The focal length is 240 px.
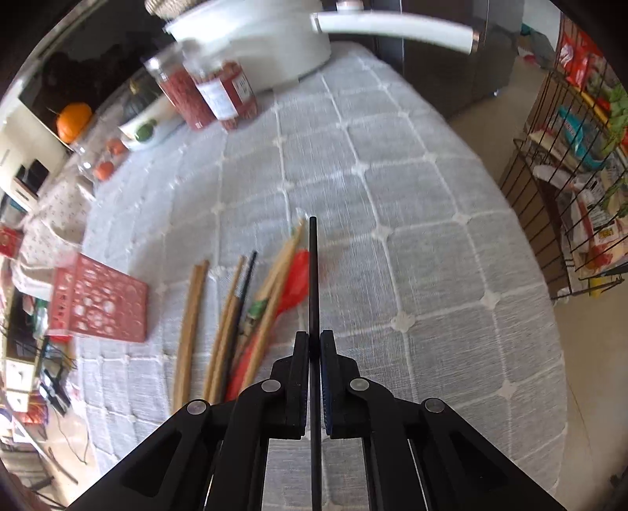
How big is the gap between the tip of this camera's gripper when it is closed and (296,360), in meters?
0.04

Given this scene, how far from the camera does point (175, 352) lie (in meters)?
0.19

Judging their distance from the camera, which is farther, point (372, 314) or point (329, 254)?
point (329, 254)

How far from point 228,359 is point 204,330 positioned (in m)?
0.04

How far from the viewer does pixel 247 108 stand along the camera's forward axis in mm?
238

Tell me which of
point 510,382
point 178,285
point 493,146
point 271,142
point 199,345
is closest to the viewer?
point 510,382

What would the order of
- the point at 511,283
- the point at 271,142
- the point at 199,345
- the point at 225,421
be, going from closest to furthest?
1. the point at 225,421
2. the point at 511,283
3. the point at 199,345
4. the point at 271,142

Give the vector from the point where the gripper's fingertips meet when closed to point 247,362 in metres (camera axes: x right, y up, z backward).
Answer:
(-0.053, -0.028, -0.039)

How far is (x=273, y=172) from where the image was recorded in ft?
0.73

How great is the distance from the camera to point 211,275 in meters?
0.20

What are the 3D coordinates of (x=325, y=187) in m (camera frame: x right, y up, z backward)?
(0.008, 0.079, -0.204)

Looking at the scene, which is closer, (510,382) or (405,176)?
(510,382)

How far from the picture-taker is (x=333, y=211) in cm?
19.5

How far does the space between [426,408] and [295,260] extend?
0.14m

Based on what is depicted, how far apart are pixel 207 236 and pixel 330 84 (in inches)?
10.05

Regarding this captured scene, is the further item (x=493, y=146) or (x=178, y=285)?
(x=493, y=146)

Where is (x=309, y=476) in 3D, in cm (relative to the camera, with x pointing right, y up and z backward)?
(-0.5, -14.9, -13.5)

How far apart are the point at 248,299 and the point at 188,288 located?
0.226ft

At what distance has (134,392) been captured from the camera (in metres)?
0.19

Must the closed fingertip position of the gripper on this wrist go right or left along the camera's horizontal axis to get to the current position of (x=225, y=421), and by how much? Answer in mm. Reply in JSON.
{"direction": "left", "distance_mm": 30}

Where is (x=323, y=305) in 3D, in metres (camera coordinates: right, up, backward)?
(0.005, -0.021, -0.175)

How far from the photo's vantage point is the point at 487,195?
0.17 meters

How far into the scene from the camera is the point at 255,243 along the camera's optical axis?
203 millimetres

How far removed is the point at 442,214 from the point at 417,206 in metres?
0.02

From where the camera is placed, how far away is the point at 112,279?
0.17 m

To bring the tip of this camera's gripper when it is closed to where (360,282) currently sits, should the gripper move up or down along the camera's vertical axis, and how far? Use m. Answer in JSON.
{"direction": "up", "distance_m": 0.032}

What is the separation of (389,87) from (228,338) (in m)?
0.34
